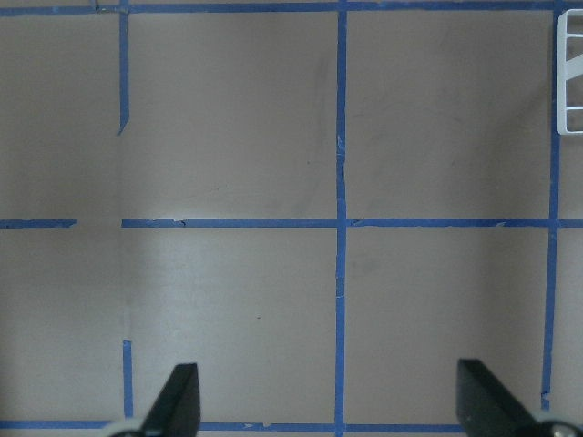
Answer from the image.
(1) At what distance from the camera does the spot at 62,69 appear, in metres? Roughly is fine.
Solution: Around 0.47 m.
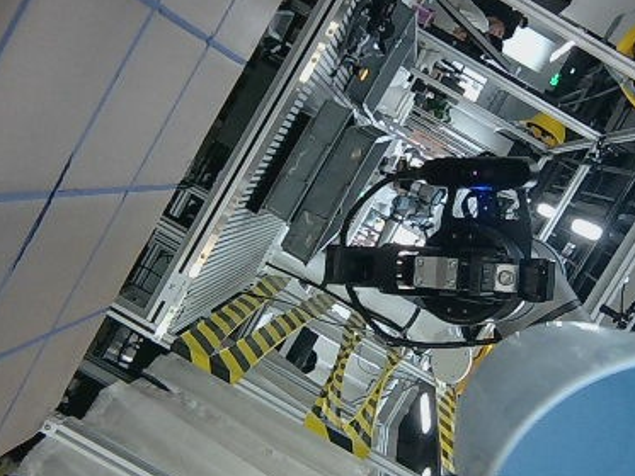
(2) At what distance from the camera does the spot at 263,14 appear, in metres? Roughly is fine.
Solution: Around 1.28 m.
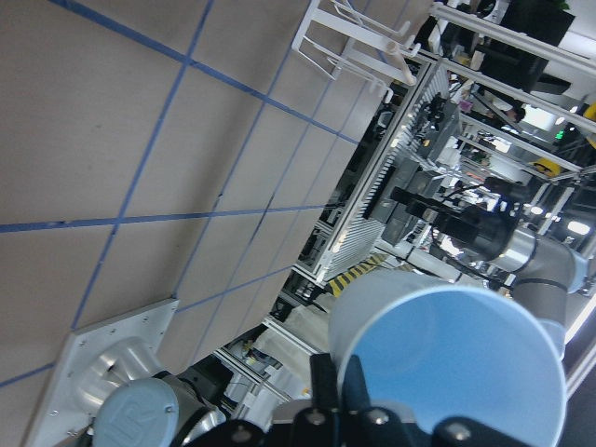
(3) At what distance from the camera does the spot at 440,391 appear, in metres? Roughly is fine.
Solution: Around 0.20 m.
